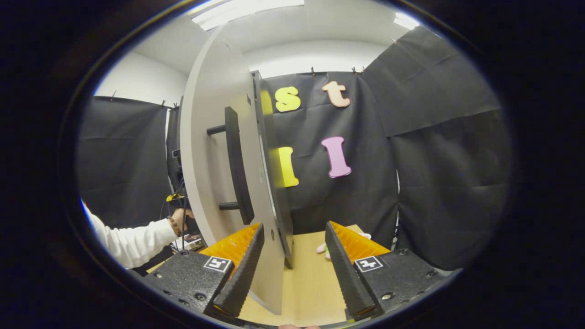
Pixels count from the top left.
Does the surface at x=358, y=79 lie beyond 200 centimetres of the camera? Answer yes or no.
no
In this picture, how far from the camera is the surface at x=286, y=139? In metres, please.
1.046 metres
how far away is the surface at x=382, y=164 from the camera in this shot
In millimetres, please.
941 millimetres
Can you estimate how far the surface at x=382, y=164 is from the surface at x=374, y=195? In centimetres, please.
27.4 centimetres
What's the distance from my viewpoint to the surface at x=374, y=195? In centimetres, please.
96.7 centimetres
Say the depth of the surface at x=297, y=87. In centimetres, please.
105.5 centimetres
